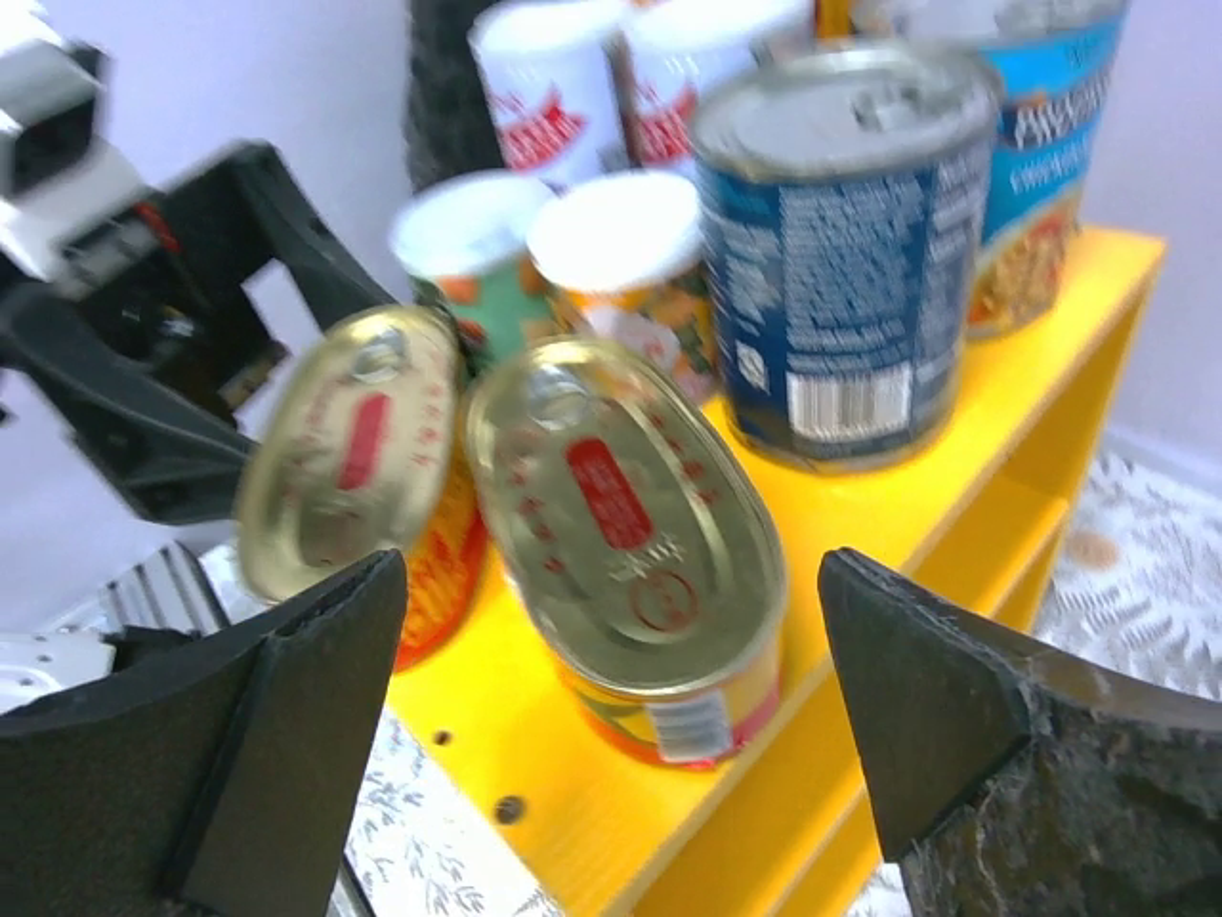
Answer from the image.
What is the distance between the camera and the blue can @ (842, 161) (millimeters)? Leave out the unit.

185

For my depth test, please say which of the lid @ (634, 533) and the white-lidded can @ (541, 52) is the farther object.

white-lidded can

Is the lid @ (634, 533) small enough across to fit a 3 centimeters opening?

no

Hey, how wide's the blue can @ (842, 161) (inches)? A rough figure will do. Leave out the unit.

3

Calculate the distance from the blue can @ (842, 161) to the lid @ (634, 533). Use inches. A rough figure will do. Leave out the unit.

4

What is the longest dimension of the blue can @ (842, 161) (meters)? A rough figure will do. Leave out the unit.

0.13

